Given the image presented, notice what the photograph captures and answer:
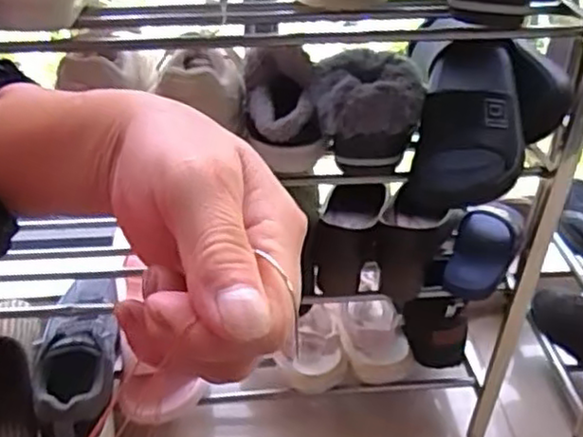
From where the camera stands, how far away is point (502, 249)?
81.6 cm

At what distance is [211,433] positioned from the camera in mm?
911

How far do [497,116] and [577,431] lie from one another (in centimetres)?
45.5

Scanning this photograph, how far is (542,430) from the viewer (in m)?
0.914

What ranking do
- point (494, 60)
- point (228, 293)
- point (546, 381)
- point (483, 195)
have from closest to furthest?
point (228, 293) → point (483, 195) → point (494, 60) → point (546, 381)

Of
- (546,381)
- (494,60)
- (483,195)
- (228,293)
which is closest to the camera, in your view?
(228,293)

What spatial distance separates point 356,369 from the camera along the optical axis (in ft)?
2.852

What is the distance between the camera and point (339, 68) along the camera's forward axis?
0.691 m

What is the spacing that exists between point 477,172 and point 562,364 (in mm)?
427

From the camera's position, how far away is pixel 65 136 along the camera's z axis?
0.287 m

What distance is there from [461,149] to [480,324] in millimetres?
496

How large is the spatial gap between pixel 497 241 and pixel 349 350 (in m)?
0.227

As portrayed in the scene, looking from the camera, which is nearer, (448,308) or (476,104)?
(476,104)

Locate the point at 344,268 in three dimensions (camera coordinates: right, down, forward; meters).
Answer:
(0.064, 0.060, 0.833)

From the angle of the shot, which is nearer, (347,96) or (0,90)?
(0,90)

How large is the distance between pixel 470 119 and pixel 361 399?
436mm

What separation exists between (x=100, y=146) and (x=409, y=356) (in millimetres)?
670

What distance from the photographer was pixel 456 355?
88.4cm

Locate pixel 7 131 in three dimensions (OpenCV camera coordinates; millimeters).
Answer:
(-130, -40, 311)

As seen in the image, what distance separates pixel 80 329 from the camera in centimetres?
82.2

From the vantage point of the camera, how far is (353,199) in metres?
0.881

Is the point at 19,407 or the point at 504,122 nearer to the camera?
the point at 504,122

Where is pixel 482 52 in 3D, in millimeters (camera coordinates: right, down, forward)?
(212, -184, 761)
